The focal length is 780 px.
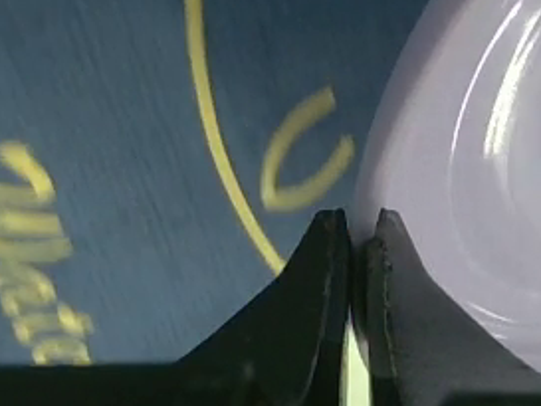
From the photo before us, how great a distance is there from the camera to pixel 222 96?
0.708 feet

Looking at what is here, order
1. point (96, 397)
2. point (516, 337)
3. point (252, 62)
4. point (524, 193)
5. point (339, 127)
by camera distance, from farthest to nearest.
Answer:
1. point (339, 127)
2. point (252, 62)
3. point (516, 337)
4. point (524, 193)
5. point (96, 397)

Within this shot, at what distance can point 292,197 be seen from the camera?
24.2 centimetres

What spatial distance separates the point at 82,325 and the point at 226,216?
5.2 centimetres

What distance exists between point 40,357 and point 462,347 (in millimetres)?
179

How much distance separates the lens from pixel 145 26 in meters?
0.198

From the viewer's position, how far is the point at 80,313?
0.235 m

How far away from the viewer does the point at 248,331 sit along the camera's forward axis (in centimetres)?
9.0

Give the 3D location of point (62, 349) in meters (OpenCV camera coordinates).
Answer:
(-0.060, 0.042, 0.239)

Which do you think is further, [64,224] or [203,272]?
[203,272]

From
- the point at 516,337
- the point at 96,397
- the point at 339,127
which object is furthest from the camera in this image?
the point at 339,127

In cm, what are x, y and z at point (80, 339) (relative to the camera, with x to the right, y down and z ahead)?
(-5.5, 4.0, 24.0)

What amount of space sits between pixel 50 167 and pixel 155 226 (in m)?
0.036

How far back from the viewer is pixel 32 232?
21.6 centimetres

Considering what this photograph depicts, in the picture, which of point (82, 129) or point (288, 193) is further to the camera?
point (288, 193)

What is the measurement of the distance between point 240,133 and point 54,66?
5.5 cm

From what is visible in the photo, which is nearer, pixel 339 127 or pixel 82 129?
pixel 82 129

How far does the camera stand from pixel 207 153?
8.79 inches

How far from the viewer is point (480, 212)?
0.154 m

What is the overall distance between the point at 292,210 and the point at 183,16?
74 millimetres

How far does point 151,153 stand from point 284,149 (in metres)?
0.040

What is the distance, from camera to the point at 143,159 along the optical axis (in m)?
0.217

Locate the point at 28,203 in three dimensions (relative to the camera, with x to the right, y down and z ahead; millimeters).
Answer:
(-63, -1, 211)
